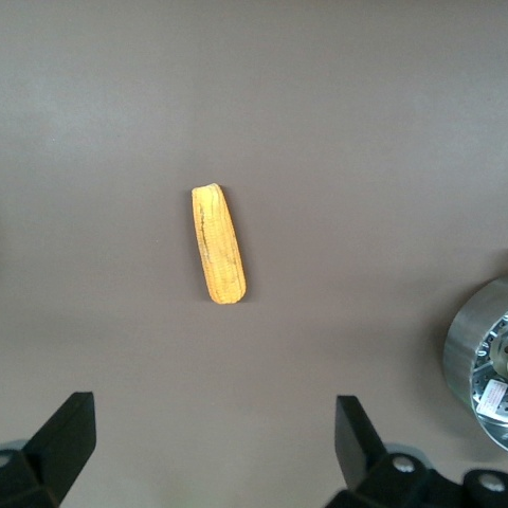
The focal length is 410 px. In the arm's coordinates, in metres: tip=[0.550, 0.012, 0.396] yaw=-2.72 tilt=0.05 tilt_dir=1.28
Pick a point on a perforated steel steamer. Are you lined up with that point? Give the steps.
Perforated steel steamer: pixel (476, 350)
Spot straight below the gripper: (245, 254)
Gap right in the image ≈ 0.281 m
Gap up in the image ≈ -0.109 m
Image right, in the arm's axes = (cos(yaw), sin(yaw)) = (cos(-2.72), sin(-2.72)) = (-0.912, -0.409)
Image up, in the arm's axes = (-sin(yaw), cos(yaw)) = (0.409, -0.912)
Move = gap right × image right + gap up × image up = 0.281 × (-0.912, -0.409) + (-0.109) × (0.409, -0.912) = (-0.301, -0.016) m
Goal = tip + move = (0.550, 0.012) + (-0.301, -0.016) = (0.249, -0.004) m
Length of the move = √((-0.301)² + (-0.016)²) = 0.301 m
Lined up (within 0.02 m)? 0.301 ≥ 0.02, so no
